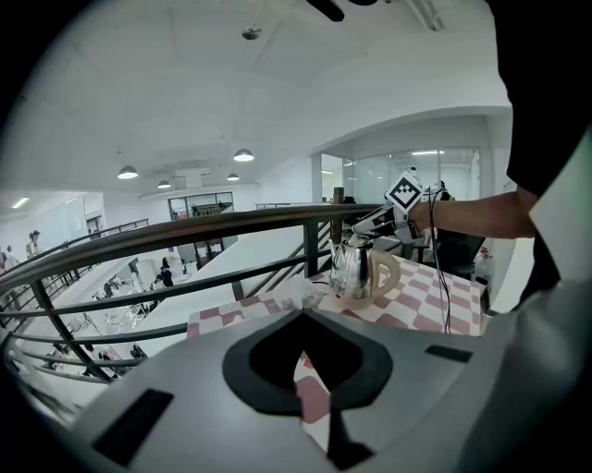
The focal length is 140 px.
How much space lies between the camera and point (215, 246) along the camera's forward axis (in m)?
6.63

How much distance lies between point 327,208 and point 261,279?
1.90 meters

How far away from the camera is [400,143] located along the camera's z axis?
2161mm

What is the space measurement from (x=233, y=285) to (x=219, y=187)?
5.41m

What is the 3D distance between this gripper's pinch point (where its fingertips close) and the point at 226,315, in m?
0.39

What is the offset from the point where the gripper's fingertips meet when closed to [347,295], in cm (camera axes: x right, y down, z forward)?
(14.0, 10.9, 27.2)

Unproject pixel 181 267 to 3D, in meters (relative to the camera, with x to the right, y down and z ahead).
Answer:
(-5.789, 1.369, 5.761)

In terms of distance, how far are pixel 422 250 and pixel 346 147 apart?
2.96 metres

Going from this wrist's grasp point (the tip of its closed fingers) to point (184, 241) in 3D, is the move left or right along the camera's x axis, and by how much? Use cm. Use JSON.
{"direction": "left", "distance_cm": 35.7}

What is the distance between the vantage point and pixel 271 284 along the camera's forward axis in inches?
88.20

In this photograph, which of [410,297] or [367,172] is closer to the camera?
[410,297]

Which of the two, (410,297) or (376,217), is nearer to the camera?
(376,217)

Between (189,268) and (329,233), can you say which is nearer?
(329,233)

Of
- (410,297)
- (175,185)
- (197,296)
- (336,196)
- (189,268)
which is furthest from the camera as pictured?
(189,268)

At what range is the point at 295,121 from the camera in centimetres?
271.2

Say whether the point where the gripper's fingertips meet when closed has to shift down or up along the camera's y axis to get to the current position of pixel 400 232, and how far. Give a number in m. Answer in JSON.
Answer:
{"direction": "up", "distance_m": 0.073}

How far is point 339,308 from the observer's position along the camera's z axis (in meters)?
0.40

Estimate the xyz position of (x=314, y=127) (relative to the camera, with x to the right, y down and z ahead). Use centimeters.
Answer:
(36.5, -233.6, 239.0)

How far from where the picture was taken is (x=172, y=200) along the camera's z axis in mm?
4764

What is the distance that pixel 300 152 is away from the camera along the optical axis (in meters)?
3.03

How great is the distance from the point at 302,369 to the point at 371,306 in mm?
282

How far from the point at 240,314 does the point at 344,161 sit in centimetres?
460.5

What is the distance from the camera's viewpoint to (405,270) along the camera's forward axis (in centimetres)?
56.0

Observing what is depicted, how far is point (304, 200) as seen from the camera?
3741mm

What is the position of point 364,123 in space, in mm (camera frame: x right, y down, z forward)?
(1011, -1754, 1597)

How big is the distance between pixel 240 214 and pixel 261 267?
0.738 feet

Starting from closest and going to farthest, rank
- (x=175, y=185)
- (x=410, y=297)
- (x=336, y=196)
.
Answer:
1. (x=410, y=297)
2. (x=336, y=196)
3. (x=175, y=185)
